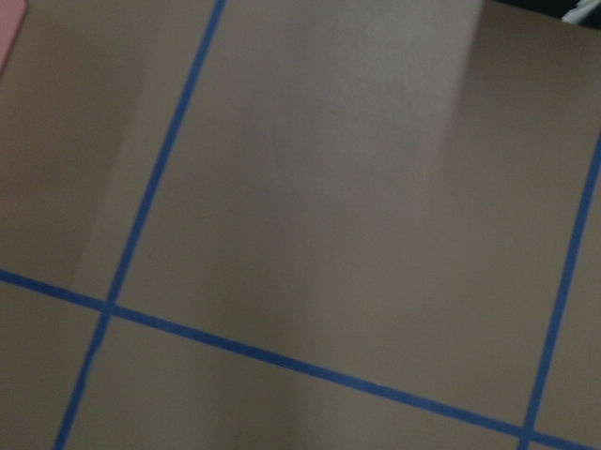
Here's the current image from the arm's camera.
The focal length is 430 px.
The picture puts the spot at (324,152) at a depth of 420 millimetres.
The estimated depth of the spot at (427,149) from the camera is 421 millimetres.
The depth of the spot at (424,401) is 398 millimetres.
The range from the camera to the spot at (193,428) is 393 millimetres.
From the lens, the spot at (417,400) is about 398 millimetres away.
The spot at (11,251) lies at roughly 406 millimetres from the camera.
